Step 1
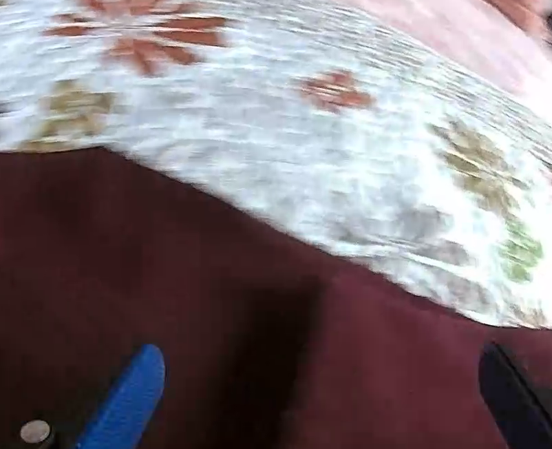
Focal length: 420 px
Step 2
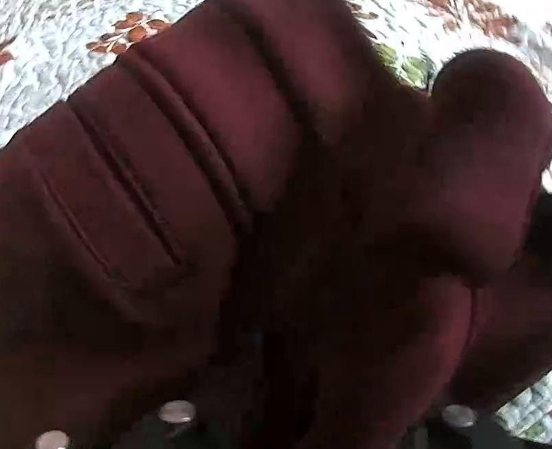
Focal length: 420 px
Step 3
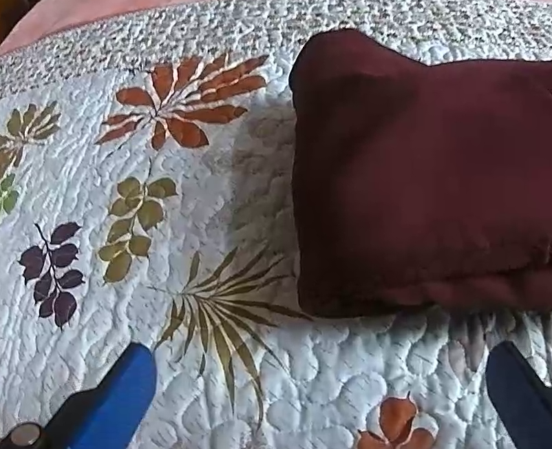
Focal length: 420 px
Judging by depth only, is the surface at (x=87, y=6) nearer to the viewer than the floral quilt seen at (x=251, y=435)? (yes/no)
No
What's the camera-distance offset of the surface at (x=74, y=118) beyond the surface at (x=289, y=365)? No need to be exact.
~0.18 meters
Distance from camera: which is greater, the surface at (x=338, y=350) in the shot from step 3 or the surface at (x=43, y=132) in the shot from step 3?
The surface at (x=43, y=132) in the shot from step 3
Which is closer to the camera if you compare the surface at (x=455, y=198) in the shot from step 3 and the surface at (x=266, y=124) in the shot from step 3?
The surface at (x=455, y=198) in the shot from step 3
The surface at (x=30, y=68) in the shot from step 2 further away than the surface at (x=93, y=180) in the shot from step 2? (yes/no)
Yes
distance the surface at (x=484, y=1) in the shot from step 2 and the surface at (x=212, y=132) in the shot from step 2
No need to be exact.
~0.61 meters
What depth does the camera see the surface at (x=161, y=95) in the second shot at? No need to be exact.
~0.14 meters
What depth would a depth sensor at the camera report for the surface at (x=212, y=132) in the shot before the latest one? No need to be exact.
~0.14 meters
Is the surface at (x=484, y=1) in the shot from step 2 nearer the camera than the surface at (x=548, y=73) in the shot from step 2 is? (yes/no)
No
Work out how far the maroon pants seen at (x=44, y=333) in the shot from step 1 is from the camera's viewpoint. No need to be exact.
~0.17 meters
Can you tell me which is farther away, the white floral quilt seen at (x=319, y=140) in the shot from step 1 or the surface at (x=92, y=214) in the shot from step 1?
The white floral quilt seen at (x=319, y=140) in the shot from step 1
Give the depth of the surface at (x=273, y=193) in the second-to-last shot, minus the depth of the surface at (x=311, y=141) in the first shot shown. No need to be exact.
-0.19 meters
